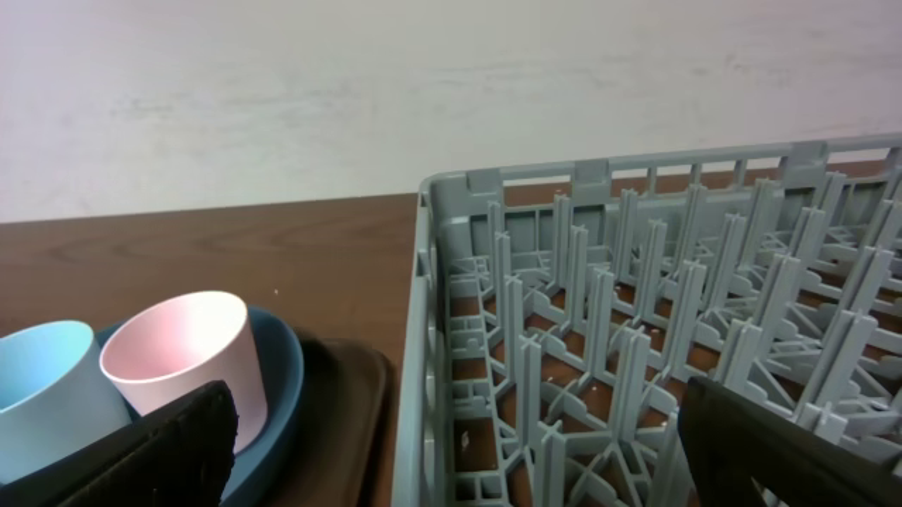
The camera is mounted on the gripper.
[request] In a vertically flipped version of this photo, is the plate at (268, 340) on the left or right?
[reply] left
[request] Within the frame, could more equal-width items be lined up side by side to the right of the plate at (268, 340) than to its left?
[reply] yes
